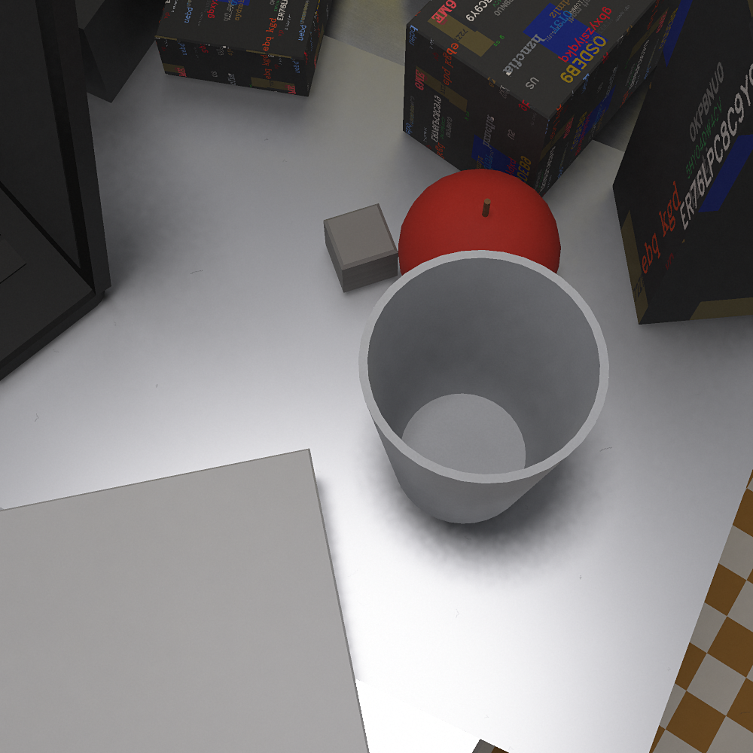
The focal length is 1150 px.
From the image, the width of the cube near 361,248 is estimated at 0.028 m.
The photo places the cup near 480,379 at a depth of 0.472 m.
